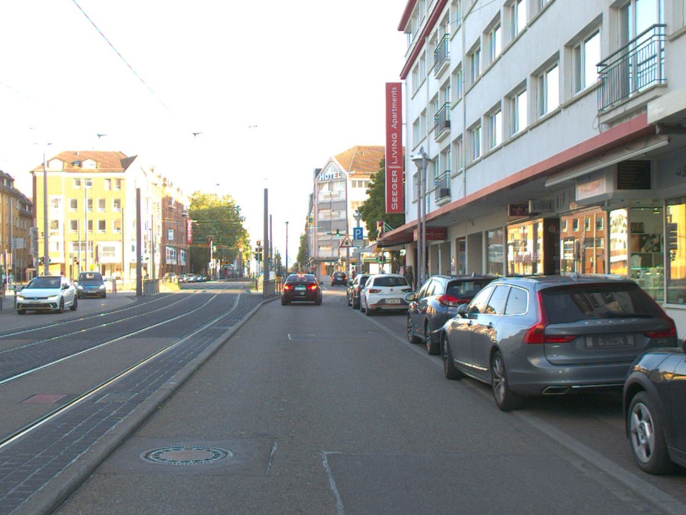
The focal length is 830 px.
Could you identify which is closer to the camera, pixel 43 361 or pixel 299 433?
pixel 299 433

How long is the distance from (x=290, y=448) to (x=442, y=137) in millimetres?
31098

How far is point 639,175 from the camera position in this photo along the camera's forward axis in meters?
15.2

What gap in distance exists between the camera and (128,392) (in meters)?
10.2

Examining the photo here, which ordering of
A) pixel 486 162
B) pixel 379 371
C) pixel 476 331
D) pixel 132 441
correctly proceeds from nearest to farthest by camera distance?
pixel 132 441 → pixel 476 331 → pixel 379 371 → pixel 486 162

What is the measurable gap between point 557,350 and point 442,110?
31.3 m

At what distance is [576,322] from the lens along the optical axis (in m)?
8.73

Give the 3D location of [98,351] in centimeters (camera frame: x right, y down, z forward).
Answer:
(-467, 171, 1571)

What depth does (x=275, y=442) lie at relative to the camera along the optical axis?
7.56 metres

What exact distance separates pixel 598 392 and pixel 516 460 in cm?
234

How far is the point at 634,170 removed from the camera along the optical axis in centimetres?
1516

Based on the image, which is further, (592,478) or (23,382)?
(23,382)

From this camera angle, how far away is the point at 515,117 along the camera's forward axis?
26.8m

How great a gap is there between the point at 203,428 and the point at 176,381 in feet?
9.80

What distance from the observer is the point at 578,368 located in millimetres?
8606

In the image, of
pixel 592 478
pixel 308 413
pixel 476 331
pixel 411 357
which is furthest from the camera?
pixel 411 357

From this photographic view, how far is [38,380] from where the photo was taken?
37.2ft

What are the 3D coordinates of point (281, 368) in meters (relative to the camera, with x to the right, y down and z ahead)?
(-1.01, 1.74, 13.61)

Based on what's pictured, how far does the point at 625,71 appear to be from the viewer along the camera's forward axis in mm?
17957

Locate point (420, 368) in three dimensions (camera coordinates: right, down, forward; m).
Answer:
(1.29, 1.76, 13.80)

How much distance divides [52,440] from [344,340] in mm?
12332

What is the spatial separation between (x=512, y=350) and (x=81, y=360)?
7.92 m

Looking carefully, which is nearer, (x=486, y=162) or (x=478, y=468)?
(x=478, y=468)
